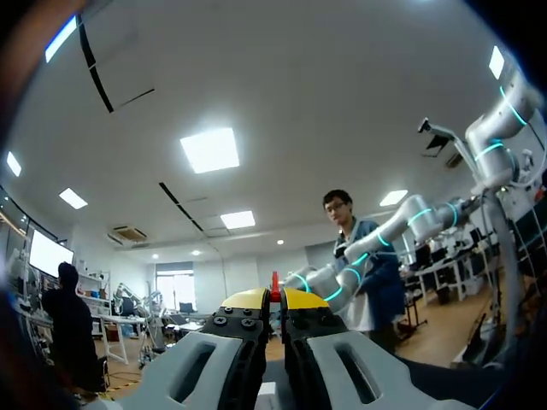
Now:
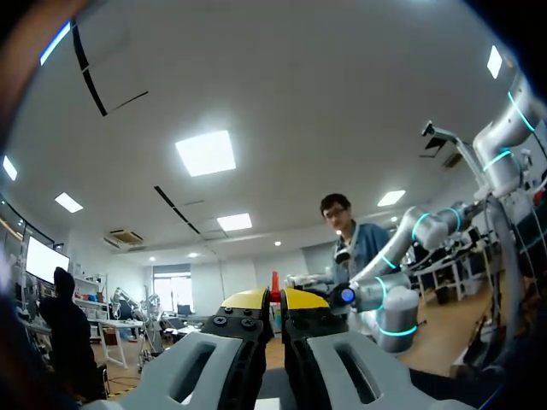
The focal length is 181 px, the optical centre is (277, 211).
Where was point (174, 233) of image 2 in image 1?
[178, 230]
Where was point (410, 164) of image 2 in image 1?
[412, 163]
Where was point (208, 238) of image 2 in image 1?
[211, 236]
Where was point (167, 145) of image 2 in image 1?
[172, 142]
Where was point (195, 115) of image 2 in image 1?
[199, 113]
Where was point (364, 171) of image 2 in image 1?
[366, 169]
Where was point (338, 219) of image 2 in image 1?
[338, 213]
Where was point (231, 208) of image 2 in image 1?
[234, 206]
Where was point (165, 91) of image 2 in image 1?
[170, 90]
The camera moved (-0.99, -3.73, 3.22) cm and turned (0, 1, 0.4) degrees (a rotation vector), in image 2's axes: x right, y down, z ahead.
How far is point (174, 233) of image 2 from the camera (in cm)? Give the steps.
Same point in image 1: (178, 230)
Lens distortion: too large to triangulate
Depth by eye ≈ 334.4 cm
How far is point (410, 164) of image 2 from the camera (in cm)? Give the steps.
Same point in image 1: (412, 163)
Lens distortion: too large to triangulate
Depth by eye ≈ 287.9 cm
